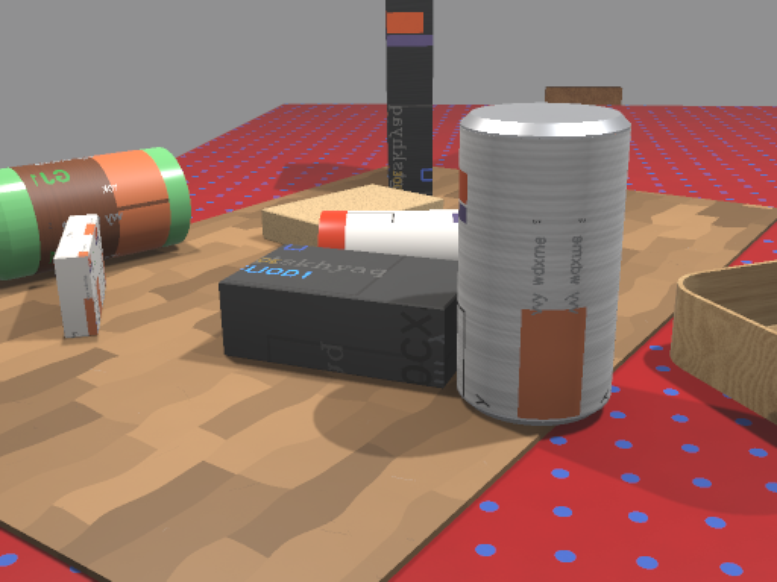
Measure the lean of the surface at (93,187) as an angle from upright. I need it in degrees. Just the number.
37
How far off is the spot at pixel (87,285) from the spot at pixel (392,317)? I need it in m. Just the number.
0.17
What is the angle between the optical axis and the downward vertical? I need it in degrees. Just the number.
71
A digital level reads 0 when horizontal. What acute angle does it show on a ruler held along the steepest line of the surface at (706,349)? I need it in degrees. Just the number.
90
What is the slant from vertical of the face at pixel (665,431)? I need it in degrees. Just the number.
90
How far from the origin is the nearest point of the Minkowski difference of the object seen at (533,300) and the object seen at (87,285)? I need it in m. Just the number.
0.19
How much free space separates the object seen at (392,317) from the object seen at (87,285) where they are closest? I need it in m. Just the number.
0.08
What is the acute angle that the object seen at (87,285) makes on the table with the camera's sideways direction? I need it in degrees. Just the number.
76
